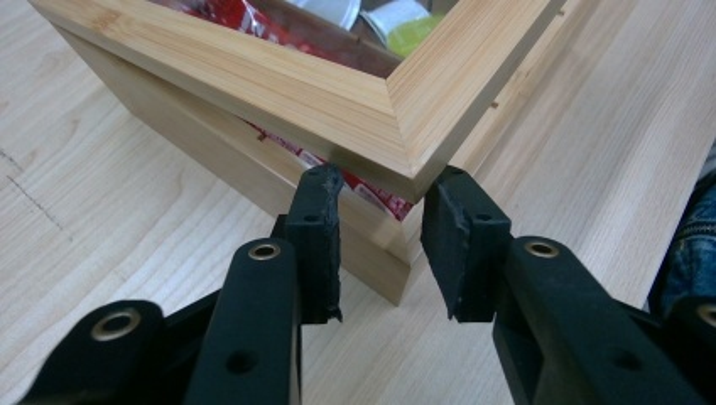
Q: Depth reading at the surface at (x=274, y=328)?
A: 2.2 inches
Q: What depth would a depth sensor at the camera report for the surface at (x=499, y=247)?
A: 3.1 inches
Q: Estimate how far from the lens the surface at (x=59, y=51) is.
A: 11.3 inches
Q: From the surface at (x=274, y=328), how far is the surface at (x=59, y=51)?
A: 13.7 inches
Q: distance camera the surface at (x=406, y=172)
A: 3.6 inches
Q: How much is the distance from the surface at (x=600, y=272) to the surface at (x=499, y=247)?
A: 6.1 inches
